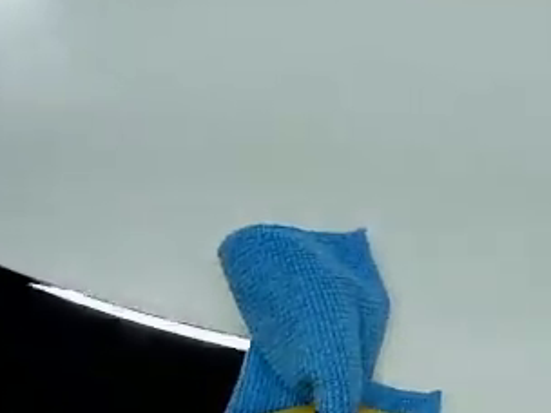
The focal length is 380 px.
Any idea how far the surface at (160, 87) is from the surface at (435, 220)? 0.184 m.
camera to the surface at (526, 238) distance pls 0.150 m.
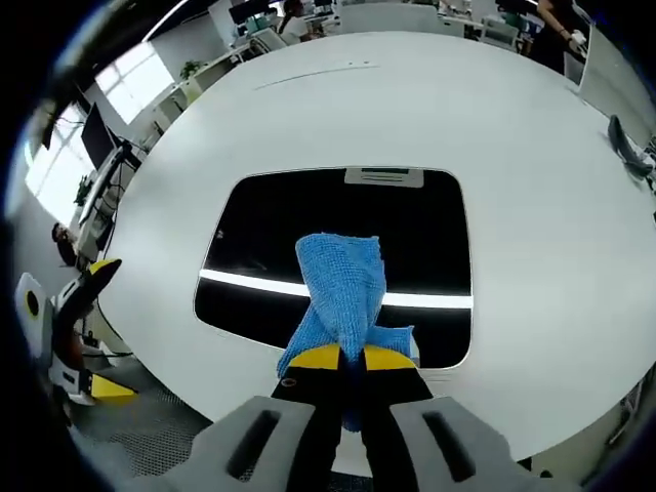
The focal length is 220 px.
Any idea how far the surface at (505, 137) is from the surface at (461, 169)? 0.111 m.
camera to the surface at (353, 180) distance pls 0.184 m.
